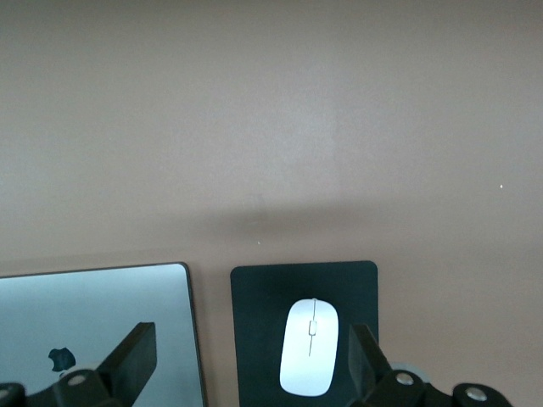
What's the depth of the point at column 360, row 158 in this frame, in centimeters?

35

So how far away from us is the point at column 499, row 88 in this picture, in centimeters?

34

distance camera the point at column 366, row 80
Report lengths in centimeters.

34

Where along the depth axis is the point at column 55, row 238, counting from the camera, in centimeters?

37

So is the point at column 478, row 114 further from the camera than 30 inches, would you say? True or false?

False

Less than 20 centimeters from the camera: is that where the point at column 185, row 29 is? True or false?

False

